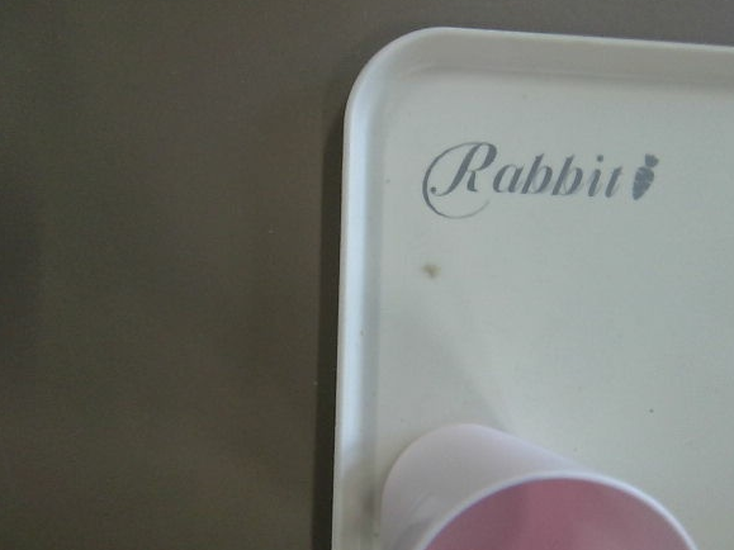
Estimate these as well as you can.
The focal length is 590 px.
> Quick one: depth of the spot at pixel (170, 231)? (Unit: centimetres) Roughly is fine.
About 22 cm.
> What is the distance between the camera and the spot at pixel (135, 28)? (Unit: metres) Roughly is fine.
About 0.22 m.
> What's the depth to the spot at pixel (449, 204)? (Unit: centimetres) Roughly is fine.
About 23 cm.
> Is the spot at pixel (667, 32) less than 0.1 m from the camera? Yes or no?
No.
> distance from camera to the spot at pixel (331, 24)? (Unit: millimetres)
About 227 mm.
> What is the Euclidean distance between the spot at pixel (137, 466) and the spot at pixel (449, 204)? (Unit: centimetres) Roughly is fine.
About 15 cm.
